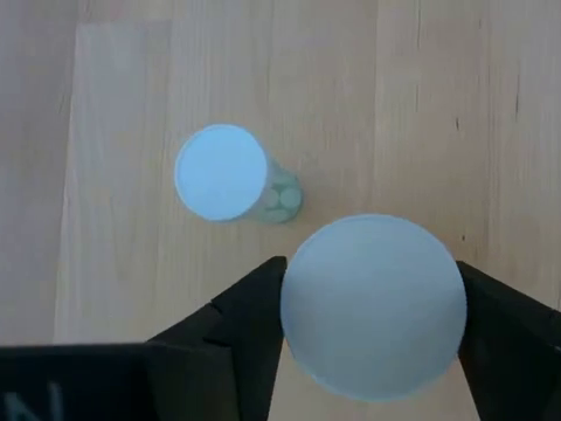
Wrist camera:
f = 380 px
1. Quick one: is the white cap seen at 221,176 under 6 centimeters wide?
yes
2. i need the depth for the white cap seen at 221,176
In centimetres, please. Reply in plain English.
Approximately 10.3 centimeters.
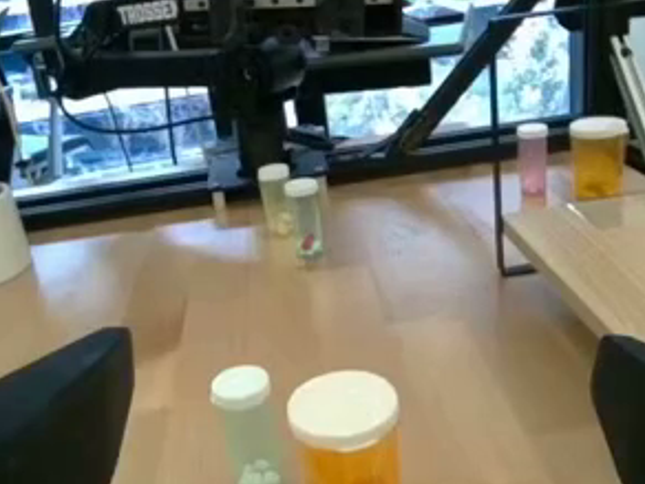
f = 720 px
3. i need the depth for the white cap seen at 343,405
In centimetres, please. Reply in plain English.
Approximately 29.5 centimeters.
